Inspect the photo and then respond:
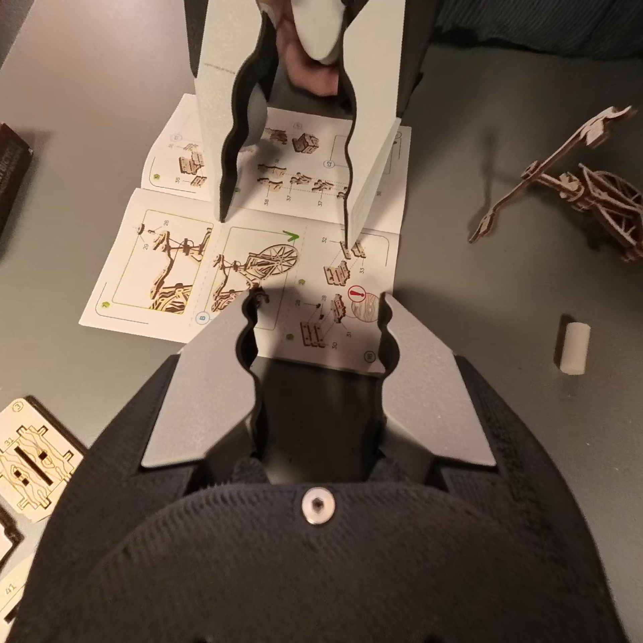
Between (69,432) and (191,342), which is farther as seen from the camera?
(69,432)

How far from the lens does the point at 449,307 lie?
0.508ft

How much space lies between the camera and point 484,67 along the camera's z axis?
213 mm

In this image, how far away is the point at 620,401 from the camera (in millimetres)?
143

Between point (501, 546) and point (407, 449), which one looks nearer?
point (501, 546)

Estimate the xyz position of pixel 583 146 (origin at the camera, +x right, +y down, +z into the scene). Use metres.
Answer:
(0.188, -0.126, 0.193)

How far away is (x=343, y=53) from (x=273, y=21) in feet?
0.206

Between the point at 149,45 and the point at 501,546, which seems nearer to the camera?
the point at 501,546

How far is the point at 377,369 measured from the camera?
14.3 cm

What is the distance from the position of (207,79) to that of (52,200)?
12.4 cm

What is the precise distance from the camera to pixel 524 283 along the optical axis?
0.161 meters

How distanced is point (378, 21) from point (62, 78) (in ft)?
0.756

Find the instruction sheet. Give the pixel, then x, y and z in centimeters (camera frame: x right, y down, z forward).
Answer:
[167,278], at (-8.8, -2.4, 15.3)

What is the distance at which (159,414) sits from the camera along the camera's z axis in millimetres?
71

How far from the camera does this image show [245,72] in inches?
4.96

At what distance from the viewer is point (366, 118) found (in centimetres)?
12.5

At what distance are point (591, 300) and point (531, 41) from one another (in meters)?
0.213

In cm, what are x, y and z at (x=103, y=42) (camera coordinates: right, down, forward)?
(-16.5, -21.2, 20.5)
